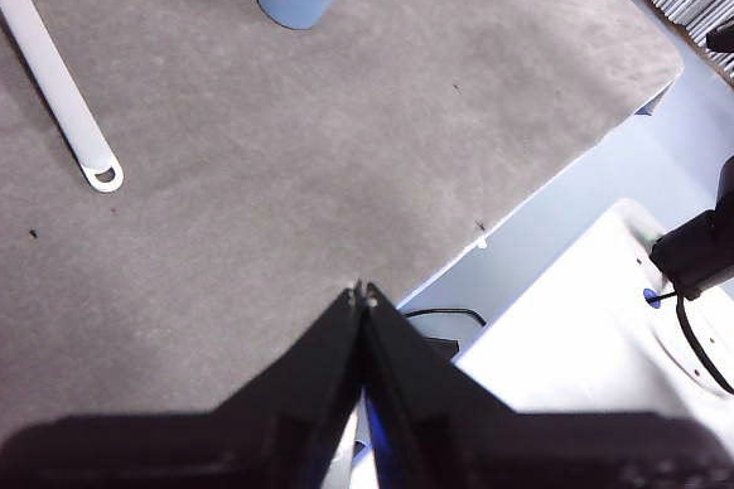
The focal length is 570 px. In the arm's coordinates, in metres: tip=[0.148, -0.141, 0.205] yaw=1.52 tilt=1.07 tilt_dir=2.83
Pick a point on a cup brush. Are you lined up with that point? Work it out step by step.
Cup brush: at (46, 63)
Where the gripper would land if lowered straight down: (186, 474)
Gap right in the image ≈ -0.126 m
Gap up in the image ≈ 0.211 m
Image right, in the arm's axes = (cos(yaw), sin(yaw)) = (cos(1.52), sin(1.52)) = (0.051, 0.999)
Image up, in the arm's axes = (-sin(yaw), cos(yaw)) = (-0.999, 0.051)
Move = gap right × image right + gap up × image up = -0.126 × (0.051, 0.999) + 0.211 × (-0.999, 0.051) = (-0.217, -0.115) m
New position = tip + move = (0.148, -0.141) + (-0.217, -0.115) = (-0.069, -0.256) m
Length of the move = √((-0.217)² + (-0.115)²) = 0.246 m
Lined up (within 0.02 m)? 0.246 ≥ 0.02, so no
